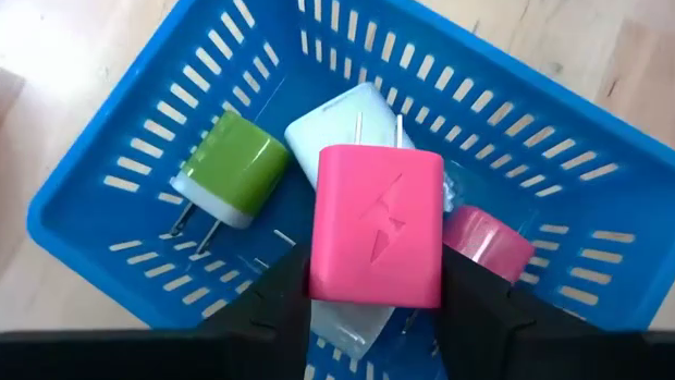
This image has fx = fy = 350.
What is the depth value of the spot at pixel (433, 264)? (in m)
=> 0.082 metres.
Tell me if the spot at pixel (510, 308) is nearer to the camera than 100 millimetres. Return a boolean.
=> True
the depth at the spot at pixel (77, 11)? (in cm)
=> 16.2 centimetres.
